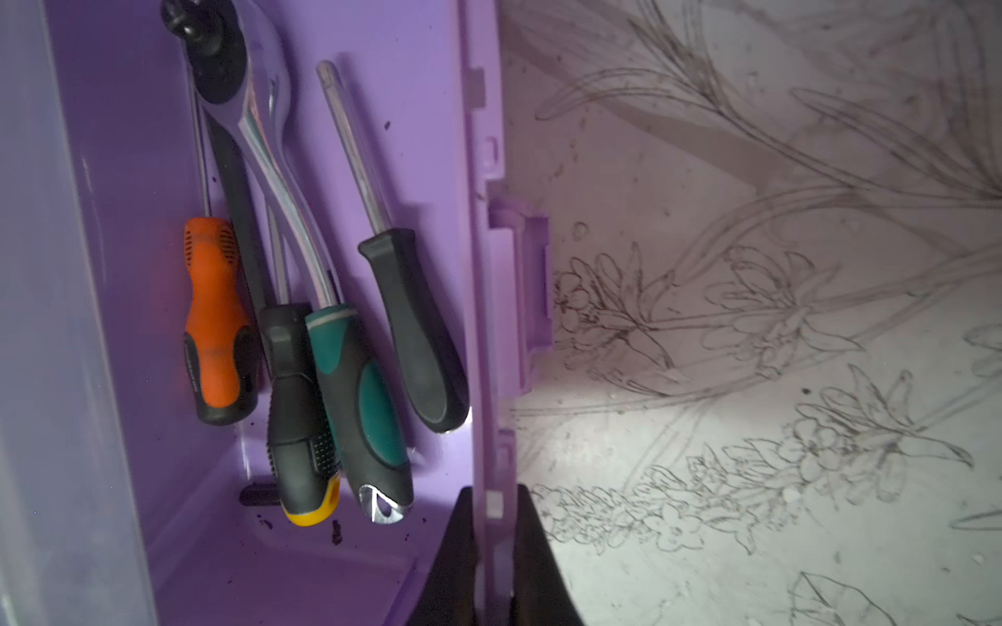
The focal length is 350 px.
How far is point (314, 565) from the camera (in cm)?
16.5
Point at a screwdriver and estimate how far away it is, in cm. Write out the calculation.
Position in the image: (433, 372)
Opposite edges: (361, 254), (415, 236)
Apparent size = √((415 - 361)² + (254 - 236)²) = 57 px
Real size ≈ 2.0 cm
Depth = focal length · real size / apparent size = 350 · 2.0 / 57 = 12.3 cm
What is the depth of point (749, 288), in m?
0.125
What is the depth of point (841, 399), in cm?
12.4
